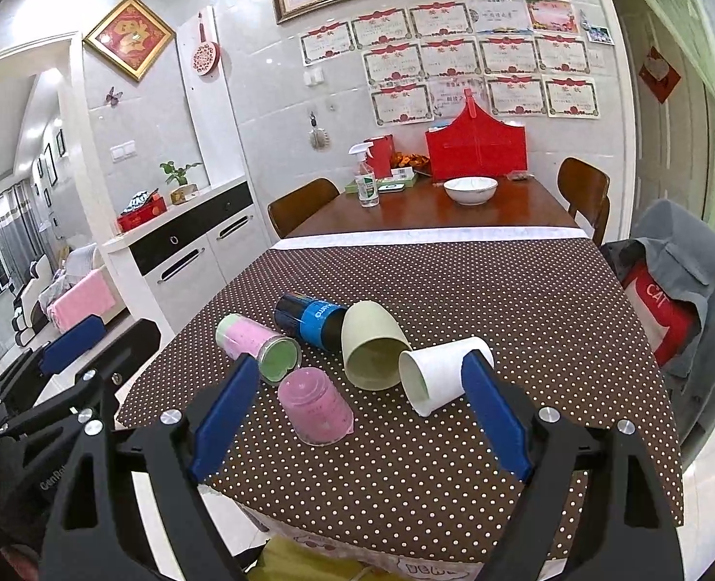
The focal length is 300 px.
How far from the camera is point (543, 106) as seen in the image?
0.97 m

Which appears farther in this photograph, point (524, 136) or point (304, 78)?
point (304, 78)

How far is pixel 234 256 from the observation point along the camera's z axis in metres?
1.59

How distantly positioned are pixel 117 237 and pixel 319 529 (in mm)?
1478

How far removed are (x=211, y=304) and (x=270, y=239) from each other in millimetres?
1314

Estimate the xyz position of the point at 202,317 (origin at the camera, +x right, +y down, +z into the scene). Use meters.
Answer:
(-0.329, 0.061, 0.578)

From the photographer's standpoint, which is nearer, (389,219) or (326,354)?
(326,354)

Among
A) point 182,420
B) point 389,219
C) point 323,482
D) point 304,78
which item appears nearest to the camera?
point 182,420

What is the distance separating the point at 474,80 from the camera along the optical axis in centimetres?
101.9

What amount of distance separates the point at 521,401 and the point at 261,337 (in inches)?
13.51

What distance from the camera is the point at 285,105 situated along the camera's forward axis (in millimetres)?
1352

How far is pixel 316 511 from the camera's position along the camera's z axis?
227 millimetres

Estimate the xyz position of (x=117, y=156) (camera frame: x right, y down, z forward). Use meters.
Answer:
(-1.261, -0.678, 1.080)

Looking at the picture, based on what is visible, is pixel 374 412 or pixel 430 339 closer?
pixel 374 412

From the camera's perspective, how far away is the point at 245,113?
4.705ft

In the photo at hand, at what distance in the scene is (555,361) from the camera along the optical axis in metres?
0.31

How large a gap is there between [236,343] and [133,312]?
1.47m

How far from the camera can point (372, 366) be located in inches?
14.49

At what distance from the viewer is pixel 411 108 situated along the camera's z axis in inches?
46.94

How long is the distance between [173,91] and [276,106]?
2.507 ft

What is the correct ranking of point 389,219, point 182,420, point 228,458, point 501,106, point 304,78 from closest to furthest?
1. point 182,420
2. point 228,458
3. point 389,219
4. point 501,106
5. point 304,78

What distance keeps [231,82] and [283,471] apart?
1878 mm

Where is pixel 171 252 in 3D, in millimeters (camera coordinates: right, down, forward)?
(-859, -162, 1189)
